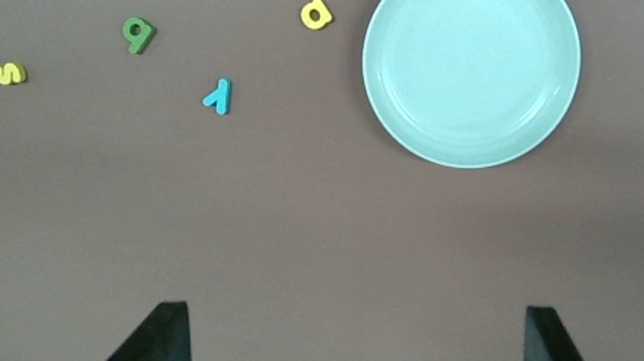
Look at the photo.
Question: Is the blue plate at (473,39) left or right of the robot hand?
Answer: Right.

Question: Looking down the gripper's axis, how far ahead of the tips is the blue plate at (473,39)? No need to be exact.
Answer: 0.38 m.

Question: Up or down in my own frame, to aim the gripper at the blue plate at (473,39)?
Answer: Up.

